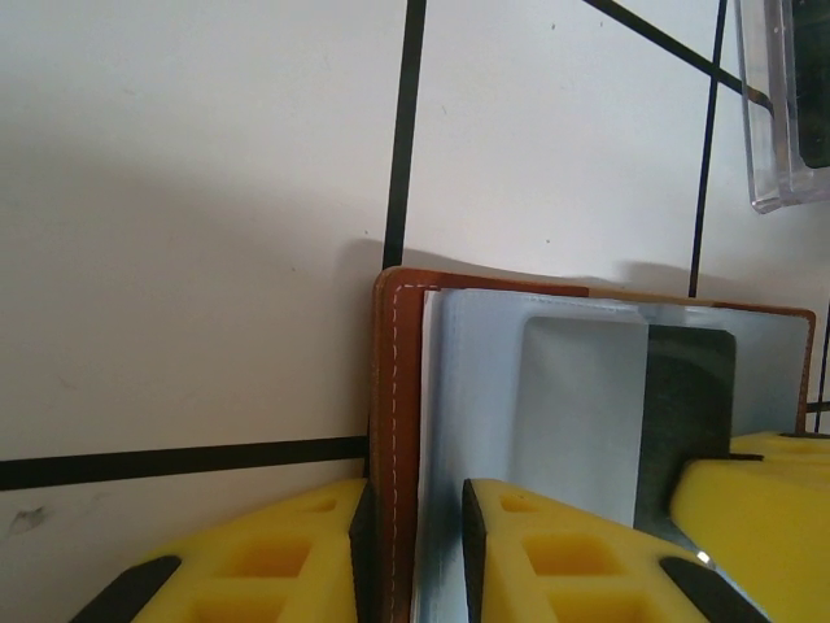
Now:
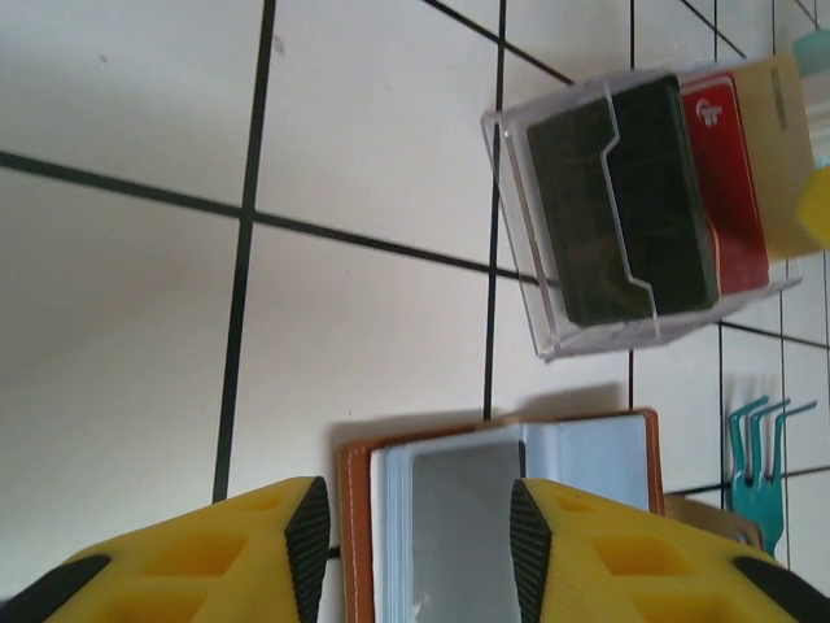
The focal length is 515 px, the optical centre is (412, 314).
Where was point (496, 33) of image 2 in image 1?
out of view
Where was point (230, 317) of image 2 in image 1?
[402, 62]
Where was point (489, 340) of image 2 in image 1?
[704, 171]
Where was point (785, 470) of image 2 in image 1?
out of view
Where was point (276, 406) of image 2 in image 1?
[460, 215]
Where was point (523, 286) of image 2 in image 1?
[748, 105]
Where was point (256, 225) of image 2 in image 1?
out of view
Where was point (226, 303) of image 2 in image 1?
[397, 37]
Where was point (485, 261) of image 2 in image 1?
[709, 56]
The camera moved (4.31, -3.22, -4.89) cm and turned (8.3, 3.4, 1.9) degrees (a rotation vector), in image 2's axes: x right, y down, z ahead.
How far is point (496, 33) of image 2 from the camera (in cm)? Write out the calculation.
Match in image 1: out of view, so can't triangulate
Depth by eye ≈ 21.7 cm
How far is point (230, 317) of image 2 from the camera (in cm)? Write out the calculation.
Match in image 1: (402, 62)
Lens distortion: small
Without the rotation = (402, 62) rotated by (-8.3, -3.4, -1.9) degrees = (366, 149)
Disparity in y = 149 - 317 = -168 px
Pixels from centre = 149 - 314 = -165 px
Depth = (focal length · move down - pixels from centre · move ahead) / disparity = (515 · (-3.22) - (-165) · (-4.89)) / (-168) = (-1658.3 - 806.85) / (-168) = -2465.15 / (-168) = 14.7 cm
